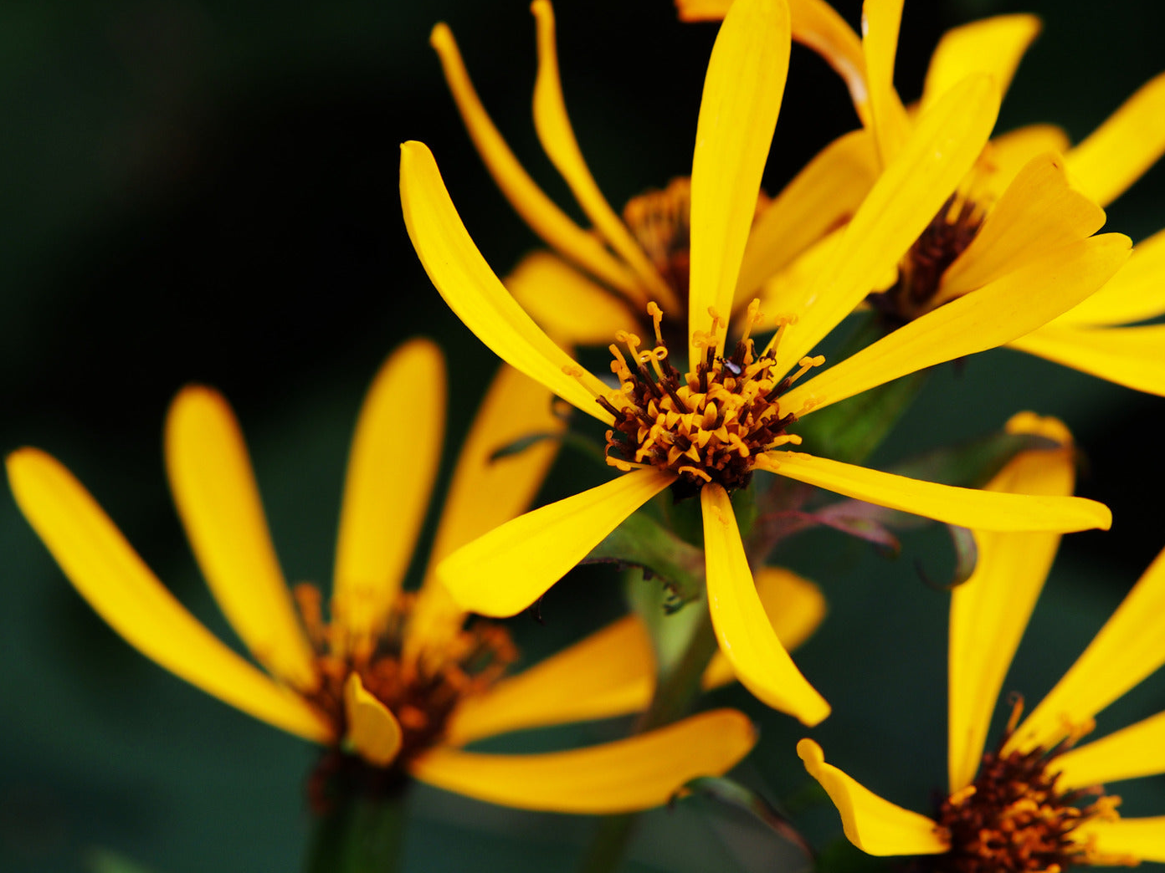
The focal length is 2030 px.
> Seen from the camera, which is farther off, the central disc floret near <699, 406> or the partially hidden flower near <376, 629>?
partially hidden flower
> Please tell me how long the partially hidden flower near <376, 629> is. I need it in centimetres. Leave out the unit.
7.5
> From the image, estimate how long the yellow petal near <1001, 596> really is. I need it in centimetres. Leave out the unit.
3.3
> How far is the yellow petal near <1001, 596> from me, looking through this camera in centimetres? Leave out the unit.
17.3
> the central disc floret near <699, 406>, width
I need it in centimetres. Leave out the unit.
1.8
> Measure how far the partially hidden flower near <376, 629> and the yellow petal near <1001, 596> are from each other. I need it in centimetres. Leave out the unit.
6.4
